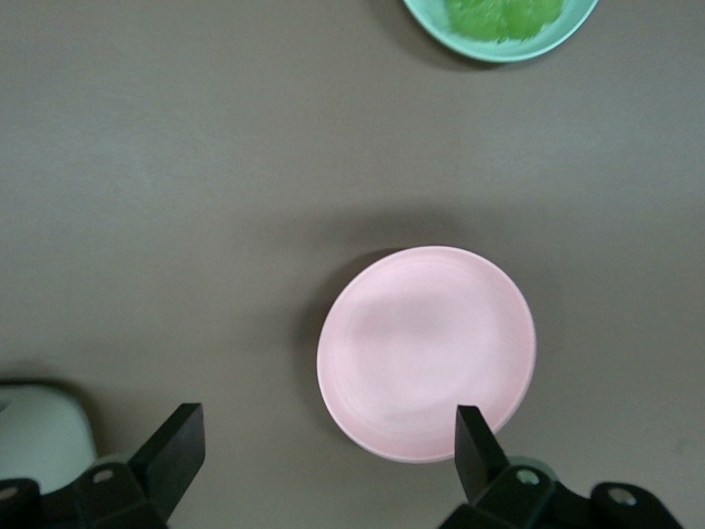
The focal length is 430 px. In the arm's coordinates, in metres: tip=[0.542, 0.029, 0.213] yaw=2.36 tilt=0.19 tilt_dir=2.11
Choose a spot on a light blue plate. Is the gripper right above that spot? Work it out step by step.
Light blue plate: pixel (527, 49)
Going straight down, the gripper lands at: (298, 308)
Error right in the image ≈ 0.204 m
Error up in the image ≈ 0.221 m
Image right, in the arm's axes = (cos(yaw), sin(yaw)) = (cos(2.36), sin(2.36)) = (-0.710, 0.704)
Image up, in the arm's axes = (-sin(yaw), cos(yaw)) = (-0.704, -0.710)
Move = error right · image right + error up · image up = 0.204 · (-0.710, 0.704) + 0.221 · (-0.704, -0.710) = (-0.300, -0.013) m
Goal = tip + move = (0.542, 0.029) + (-0.300, -0.013) = (0.242, 0.016) m
Distance to move = √((-0.300)² + (-0.013)²) = 0.300 m
Lined up (within 0.02 m)? 0.300 ≥ 0.02, so no
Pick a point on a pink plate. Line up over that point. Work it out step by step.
Pink plate: pixel (426, 335)
Going straight down, the gripper lands at: (298, 308)
Error right in the image ≈ 0.117 m
Error up in the image ≈ -0.032 m
Image right, in the arm's axes = (cos(yaw), sin(yaw)) = (cos(2.36), sin(2.36)) = (-0.710, 0.704)
Image up, in the arm's axes = (-sin(yaw), cos(yaw)) = (-0.704, -0.710)
Move = error right · image right + error up · image up = 0.117 · (-0.710, 0.704) + (-0.032) · (-0.704, -0.710) = (-0.061, 0.105) m
Goal = tip + move = (0.542, 0.029) + (-0.061, 0.105) = (0.481, 0.134) m
Distance to move = √((-0.061)² + 0.105²) = 0.121 m
Lined up before the move (within 0.02 m)? 0.121 ≥ 0.02, so no
